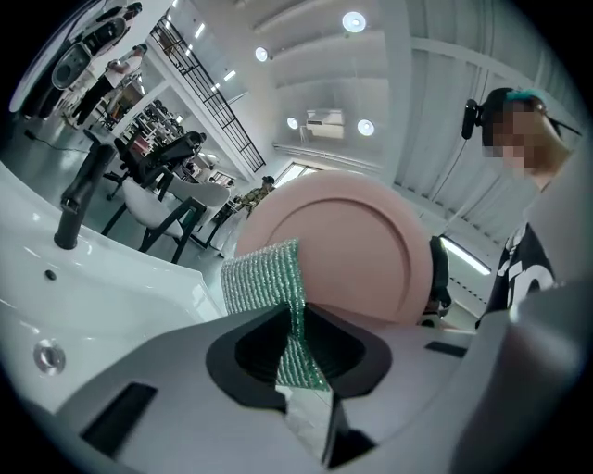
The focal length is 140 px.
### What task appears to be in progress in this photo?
Washing dishes

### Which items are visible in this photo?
The photo shows a gripper, a green cloth-like scrubber, a pink plate, a white sink, a black faucet, chairs, ceiling lights and several people.

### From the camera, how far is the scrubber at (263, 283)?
~11.5 cm

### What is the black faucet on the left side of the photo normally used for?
It is normally used to dispense water into the basin.

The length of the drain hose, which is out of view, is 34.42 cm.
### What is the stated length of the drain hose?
34.42 cm

